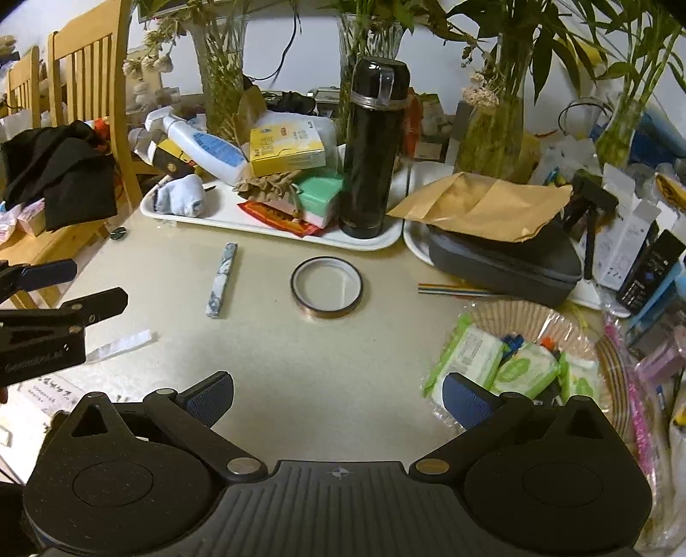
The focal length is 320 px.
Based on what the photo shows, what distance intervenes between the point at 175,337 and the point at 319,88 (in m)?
0.827

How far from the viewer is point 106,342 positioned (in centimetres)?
30.9

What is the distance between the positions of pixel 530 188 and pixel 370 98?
0.703 ft

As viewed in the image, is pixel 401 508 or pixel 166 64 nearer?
pixel 401 508

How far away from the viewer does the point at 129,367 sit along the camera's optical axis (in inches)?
11.58

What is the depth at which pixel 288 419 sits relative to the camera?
281 millimetres

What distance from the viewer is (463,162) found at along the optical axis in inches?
19.11

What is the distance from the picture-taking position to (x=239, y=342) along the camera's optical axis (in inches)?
12.93

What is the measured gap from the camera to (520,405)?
0.079 metres

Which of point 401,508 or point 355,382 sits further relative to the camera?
point 355,382

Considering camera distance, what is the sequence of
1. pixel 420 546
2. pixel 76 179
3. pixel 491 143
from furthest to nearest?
pixel 76 179 > pixel 491 143 > pixel 420 546

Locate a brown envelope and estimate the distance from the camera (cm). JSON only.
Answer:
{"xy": [493, 206], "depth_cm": 31.5}

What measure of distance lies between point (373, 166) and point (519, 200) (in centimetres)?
17.6

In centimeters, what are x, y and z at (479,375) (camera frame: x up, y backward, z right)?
(-7.2, -27.1, 12.9)

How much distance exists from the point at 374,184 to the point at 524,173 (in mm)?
361

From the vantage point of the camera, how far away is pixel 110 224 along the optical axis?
638mm

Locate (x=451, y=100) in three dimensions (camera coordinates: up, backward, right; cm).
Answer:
(58.6, -78.5, 33.0)

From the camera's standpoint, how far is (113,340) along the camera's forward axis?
311mm
